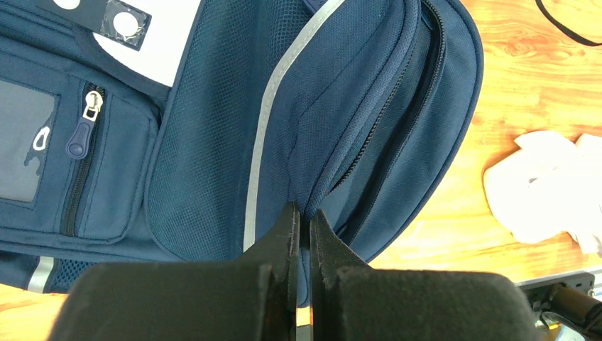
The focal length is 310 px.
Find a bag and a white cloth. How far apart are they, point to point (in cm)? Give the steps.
Bag: at (310, 113), depth ≈ 12.4 cm
White cloth: at (544, 181), depth ≈ 46.0 cm
Gap in the image plane ≈ 36.3 cm
Depth gap = 46.0 - 12.4 = 33.6 cm
Straight-line distance = sqrt(gap in the image plane^2 + depth gap^2) = sqrt(36.3^2 + 33.6^2) = 49.5 cm
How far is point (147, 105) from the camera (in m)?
0.248
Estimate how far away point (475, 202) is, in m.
0.446
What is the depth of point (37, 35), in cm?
22.4
